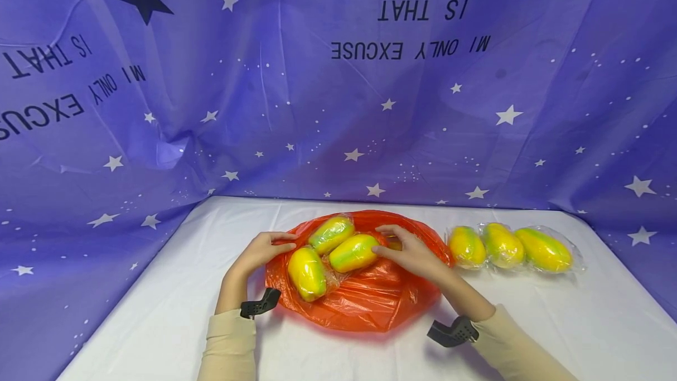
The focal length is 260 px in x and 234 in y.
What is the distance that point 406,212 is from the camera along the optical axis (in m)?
0.691

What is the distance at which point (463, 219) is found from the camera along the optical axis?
2.173 ft

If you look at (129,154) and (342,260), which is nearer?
(129,154)

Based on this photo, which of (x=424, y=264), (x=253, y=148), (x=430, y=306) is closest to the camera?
(x=424, y=264)

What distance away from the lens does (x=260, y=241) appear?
494mm

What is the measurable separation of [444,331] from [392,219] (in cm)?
25.7

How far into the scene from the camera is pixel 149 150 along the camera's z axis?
458 mm

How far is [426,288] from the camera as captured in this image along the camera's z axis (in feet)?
1.466

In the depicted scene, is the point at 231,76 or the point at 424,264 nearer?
the point at 424,264

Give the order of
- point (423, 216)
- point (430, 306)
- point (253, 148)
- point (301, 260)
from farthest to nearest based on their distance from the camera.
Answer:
point (423, 216) > point (253, 148) > point (301, 260) > point (430, 306)

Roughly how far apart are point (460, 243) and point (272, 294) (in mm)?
373

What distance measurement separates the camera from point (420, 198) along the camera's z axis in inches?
26.82

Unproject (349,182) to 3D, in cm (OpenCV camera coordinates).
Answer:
(2.8, -2.1, 65.1)

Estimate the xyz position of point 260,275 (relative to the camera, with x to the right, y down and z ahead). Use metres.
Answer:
(-0.161, 0.193, 0.538)

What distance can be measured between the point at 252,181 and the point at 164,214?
0.730 feet

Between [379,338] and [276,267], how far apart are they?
22.2 centimetres

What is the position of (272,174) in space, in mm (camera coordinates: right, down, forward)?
(-166, -45, 657)

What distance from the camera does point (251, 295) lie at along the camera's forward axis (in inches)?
20.30

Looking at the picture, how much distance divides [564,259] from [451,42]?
478mm

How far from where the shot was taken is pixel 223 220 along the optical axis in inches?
26.68

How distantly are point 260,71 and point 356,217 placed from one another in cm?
38.1

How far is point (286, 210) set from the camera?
0.705 m

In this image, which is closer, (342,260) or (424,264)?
(424,264)
